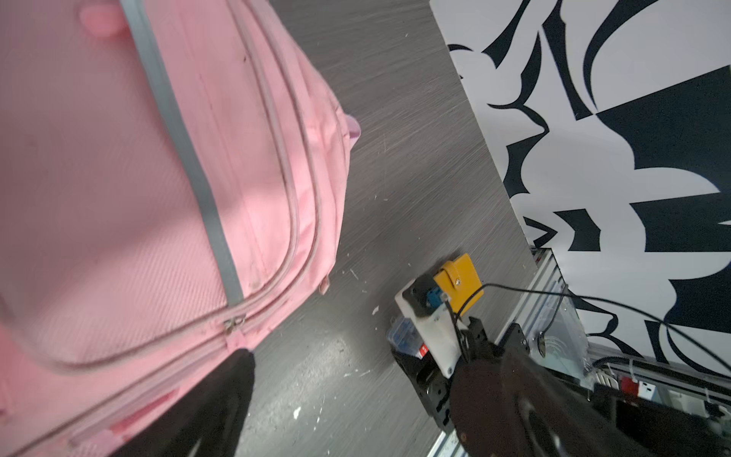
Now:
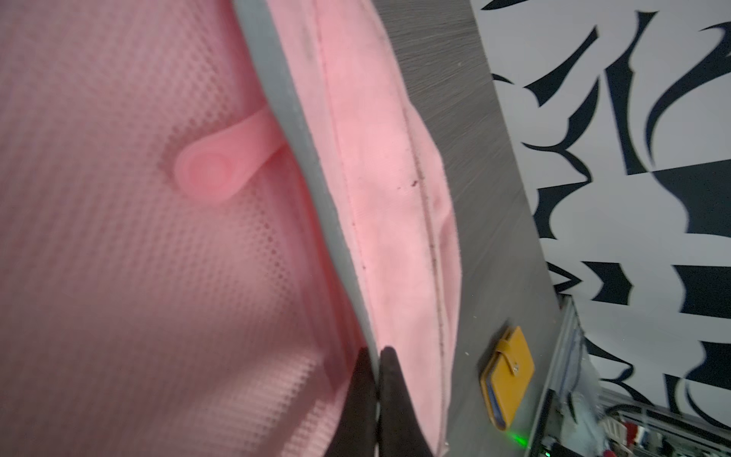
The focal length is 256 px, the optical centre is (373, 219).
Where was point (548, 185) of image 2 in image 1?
[515, 141]
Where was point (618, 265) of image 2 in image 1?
[584, 211]
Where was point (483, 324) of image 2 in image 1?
[427, 245]
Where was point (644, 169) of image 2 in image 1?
[590, 112]
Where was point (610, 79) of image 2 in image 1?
[547, 33]
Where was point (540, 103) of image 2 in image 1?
[496, 64]
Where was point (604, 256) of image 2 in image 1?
[571, 204]
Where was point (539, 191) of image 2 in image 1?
[508, 148]
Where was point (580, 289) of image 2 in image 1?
[557, 241]
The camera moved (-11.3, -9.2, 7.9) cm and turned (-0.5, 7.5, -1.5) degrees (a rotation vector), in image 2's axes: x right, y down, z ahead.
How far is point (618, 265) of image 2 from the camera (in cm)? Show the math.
Same point in image 1: (584, 211)
Lens distortion: small
Corrected for the turn = (584, 211) rotated by (0.5, -7.5, 1.5) degrees = (533, 214)
Shift in x = 533 - 618 = -85 px
Pixels from centre = 533 - 373 = 160 px
Depth = (focal length * move right - pixels from centre * move ahead) / shift = (256 * (-11.3) - 160 * 7.9) / (-85) = (-2892.8 - 1264) / (-85) = -4156.8 / (-85) = 48.9 cm
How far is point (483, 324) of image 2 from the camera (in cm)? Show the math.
Same point in image 1: (427, 245)
Lens distortion: small
Corrected for the turn = (427, 245) rotated by (0.5, -7.5, 1.5) degrees = (392, 243)
Shift in x = 392 - 483 = -91 px
Pixels from centre = 392 - 373 = 19 px
Depth = (focal length * move right - pixels from centre * move ahead) / shift = (256 * (-11.3) - 19 * 7.9) / (-91) = (-2892.8 - 150.1) / (-91) = -3042.9 / (-91) = 33.4 cm
